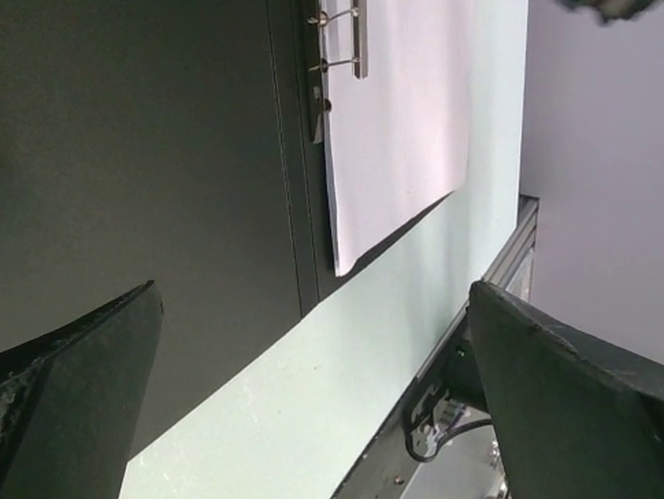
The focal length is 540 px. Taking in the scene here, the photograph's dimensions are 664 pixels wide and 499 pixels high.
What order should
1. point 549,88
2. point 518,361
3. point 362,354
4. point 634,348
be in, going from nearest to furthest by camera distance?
point 518,361 < point 362,354 < point 549,88 < point 634,348

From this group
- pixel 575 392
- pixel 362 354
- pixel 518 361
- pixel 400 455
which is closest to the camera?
pixel 575 392

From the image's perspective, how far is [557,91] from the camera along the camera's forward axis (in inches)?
26.89

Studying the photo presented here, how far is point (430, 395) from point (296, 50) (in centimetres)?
39.4

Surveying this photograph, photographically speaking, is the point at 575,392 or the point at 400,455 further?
the point at 400,455

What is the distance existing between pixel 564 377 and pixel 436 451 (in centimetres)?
54.4

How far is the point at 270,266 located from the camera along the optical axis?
0.975 feet

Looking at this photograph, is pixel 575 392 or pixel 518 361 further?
pixel 518 361

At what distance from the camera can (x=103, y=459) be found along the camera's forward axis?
0.110 m

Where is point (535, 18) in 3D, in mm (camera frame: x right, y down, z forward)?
(252, -286, 654)

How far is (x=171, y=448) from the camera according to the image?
0.267 metres

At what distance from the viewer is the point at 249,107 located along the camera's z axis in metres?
0.254

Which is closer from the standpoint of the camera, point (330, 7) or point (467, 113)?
point (330, 7)

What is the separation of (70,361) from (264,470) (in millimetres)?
276

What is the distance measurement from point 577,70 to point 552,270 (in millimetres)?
310

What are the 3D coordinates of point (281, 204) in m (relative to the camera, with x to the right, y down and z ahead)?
(-0.028, -0.025, 0.292)

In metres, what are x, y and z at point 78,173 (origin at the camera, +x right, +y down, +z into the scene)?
(-0.092, -0.028, 0.190)

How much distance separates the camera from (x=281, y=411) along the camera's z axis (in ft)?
1.125

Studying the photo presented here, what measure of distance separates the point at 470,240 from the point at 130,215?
434 mm

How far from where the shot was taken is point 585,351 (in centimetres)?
9.4

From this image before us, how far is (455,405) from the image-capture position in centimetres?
60.7

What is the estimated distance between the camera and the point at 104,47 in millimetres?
186

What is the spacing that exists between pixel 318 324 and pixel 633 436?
0.287 metres
